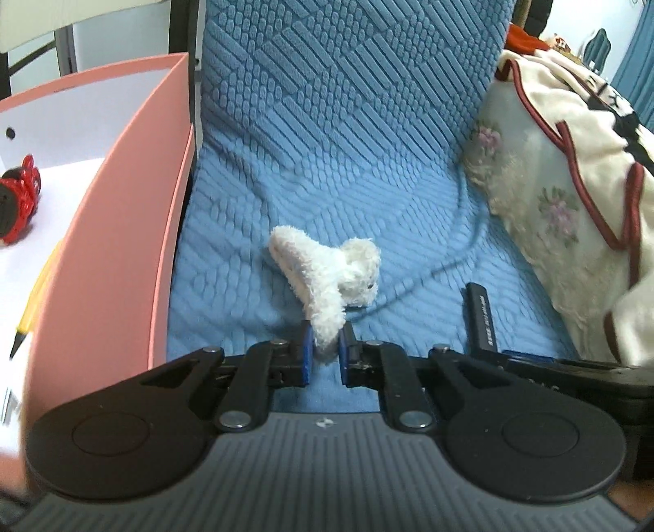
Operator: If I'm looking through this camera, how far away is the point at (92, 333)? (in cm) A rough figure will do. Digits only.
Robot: 8
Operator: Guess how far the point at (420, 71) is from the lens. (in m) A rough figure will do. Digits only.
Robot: 0.31
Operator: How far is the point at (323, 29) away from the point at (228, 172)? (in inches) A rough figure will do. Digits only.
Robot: 7
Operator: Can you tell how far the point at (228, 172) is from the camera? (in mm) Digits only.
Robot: 302
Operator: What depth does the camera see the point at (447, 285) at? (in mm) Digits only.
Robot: 259
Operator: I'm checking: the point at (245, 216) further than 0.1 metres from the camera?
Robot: Yes
